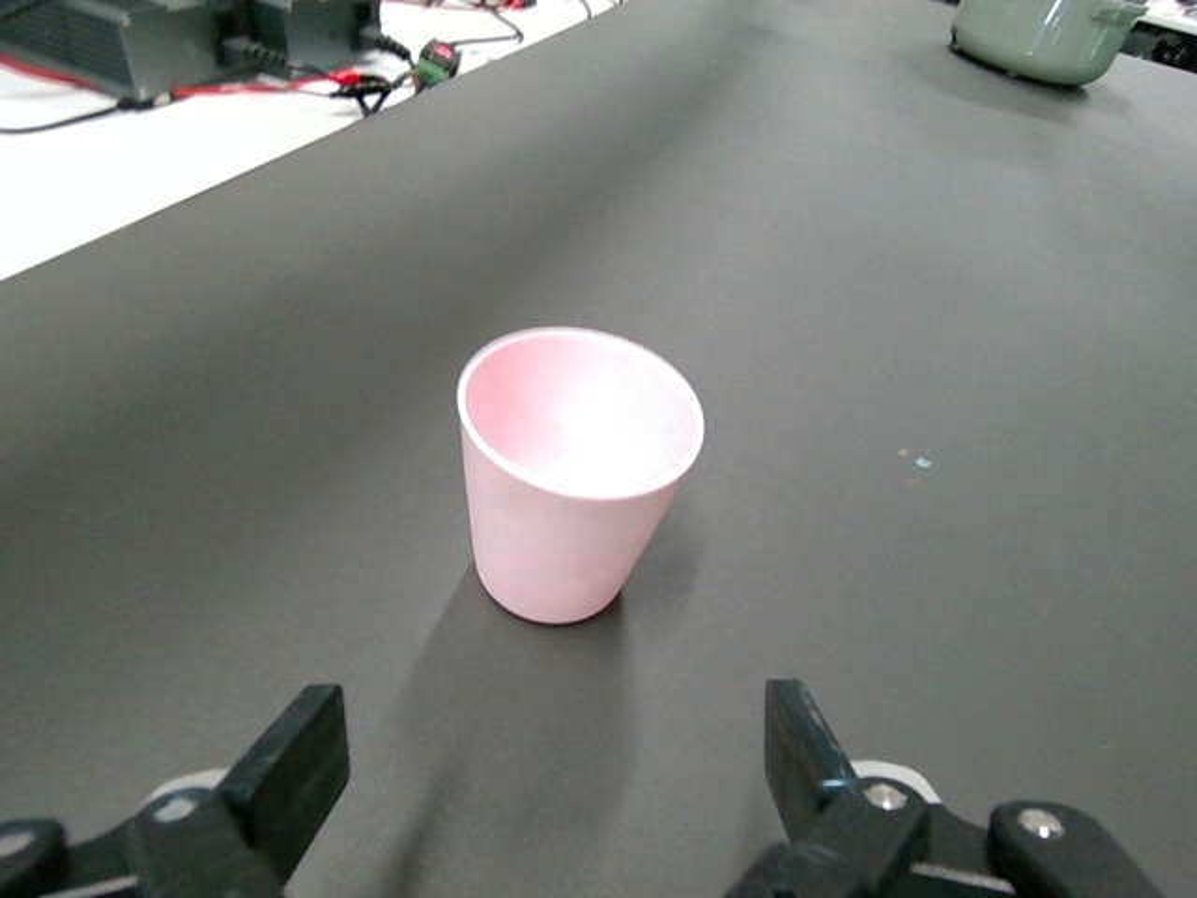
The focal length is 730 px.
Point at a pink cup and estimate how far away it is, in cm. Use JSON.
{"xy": [576, 466], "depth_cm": 26.9}
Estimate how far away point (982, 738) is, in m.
0.260
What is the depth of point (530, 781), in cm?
22.1
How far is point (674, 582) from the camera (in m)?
0.287
